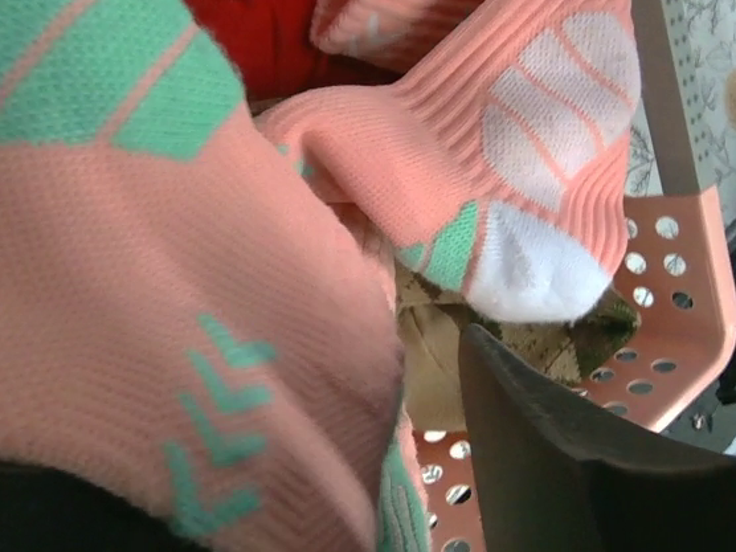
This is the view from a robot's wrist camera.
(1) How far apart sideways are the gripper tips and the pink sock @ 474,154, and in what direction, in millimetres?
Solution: right 29 millimetres
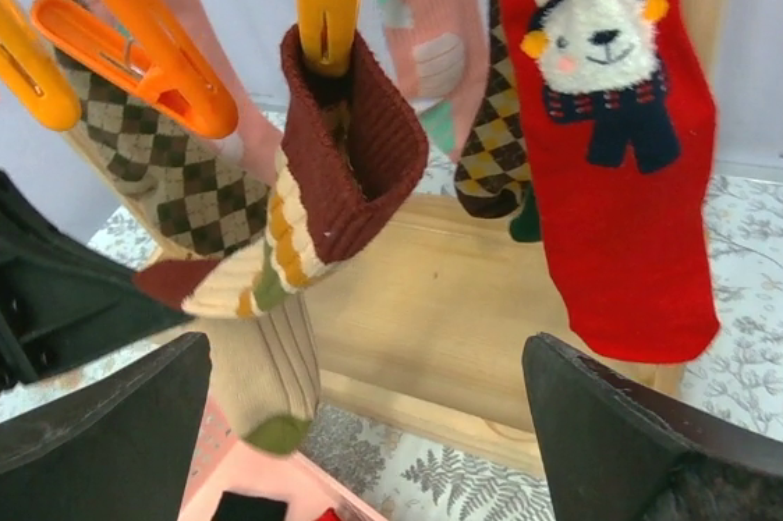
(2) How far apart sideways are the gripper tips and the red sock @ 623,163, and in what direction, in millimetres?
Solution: right 107 millimetres
